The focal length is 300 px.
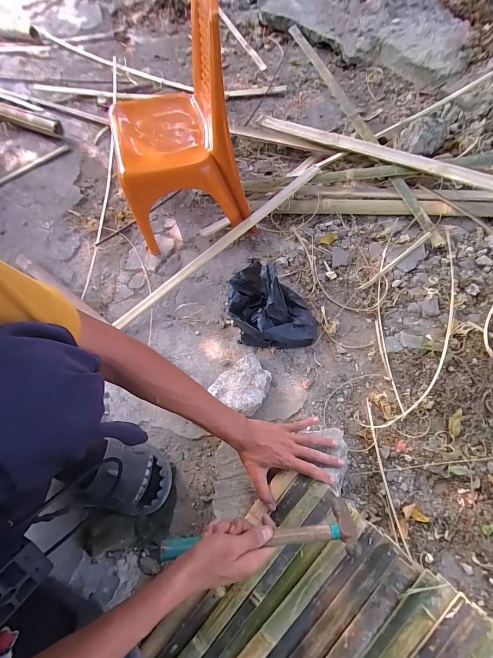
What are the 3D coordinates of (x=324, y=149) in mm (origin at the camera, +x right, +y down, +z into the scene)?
(225, -506, 885)

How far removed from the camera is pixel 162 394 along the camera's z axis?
1.451 feet

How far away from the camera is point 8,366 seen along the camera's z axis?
23.4 cm

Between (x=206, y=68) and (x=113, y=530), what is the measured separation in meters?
0.973

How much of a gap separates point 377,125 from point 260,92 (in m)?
0.463

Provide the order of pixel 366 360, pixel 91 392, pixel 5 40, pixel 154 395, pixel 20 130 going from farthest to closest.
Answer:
1. pixel 5 40
2. pixel 20 130
3. pixel 366 360
4. pixel 154 395
5. pixel 91 392

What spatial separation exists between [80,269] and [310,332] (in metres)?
0.692

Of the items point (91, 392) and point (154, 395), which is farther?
point (154, 395)

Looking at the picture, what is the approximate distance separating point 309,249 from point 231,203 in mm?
237

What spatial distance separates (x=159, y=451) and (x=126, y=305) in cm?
38.8

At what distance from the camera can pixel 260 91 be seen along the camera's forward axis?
3.734ft

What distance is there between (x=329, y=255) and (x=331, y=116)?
0.525 metres

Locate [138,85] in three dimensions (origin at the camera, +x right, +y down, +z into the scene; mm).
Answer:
(-432, -972, 1294)

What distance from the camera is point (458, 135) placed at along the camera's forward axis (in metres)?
0.832

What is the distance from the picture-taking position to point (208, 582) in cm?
36.3

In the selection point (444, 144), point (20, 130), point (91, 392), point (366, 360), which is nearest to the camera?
point (91, 392)

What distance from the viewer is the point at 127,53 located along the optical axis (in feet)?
4.513

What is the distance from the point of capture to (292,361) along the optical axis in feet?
2.258

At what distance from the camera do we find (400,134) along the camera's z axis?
2.798 feet

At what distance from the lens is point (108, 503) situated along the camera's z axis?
22.97 inches

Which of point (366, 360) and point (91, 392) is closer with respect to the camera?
point (91, 392)

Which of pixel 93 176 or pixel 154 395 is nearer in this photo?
pixel 154 395

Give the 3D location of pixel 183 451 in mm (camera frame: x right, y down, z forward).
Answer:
(-136, 269, 649)
